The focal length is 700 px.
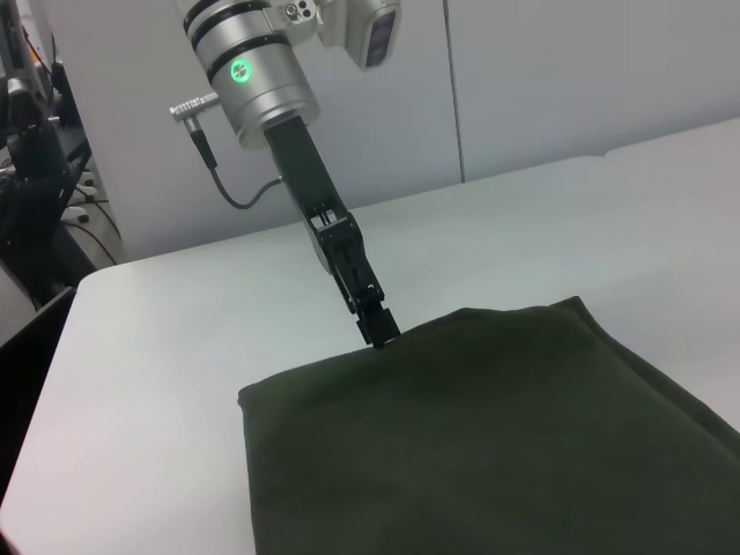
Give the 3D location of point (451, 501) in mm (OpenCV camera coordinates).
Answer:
(36, 107, 340)

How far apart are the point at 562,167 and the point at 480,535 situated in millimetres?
575

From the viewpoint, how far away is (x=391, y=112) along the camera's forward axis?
0.795 meters

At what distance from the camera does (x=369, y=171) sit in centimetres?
81.6

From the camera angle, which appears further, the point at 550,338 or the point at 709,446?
the point at 550,338

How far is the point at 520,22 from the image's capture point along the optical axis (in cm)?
78.5

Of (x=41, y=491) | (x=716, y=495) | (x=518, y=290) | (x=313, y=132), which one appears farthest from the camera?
(x=313, y=132)

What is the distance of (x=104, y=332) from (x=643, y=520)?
454mm

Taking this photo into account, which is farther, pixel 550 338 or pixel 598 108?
pixel 598 108

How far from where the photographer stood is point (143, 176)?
75.4 cm

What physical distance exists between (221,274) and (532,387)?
0.366m

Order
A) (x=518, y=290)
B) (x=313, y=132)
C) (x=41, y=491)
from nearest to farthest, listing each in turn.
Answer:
(x=41, y=491) → (x=518, y=290) → (x=313, y=132)

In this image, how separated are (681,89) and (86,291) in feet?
2.365

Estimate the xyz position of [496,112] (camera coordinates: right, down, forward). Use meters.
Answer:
(0.141, -0.195, 0.822)

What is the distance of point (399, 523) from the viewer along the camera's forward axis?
333mm

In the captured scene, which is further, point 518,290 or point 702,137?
point 702,137

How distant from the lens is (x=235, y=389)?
0.477 meters

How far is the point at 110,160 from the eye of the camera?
739 millimetres

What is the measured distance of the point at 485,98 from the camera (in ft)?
2.665

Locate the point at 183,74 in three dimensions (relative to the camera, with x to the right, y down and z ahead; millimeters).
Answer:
(-198, -210, 723)

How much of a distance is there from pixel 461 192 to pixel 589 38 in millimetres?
233

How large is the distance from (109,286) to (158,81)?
21.4 cm

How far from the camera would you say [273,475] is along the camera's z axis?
0.382 meters
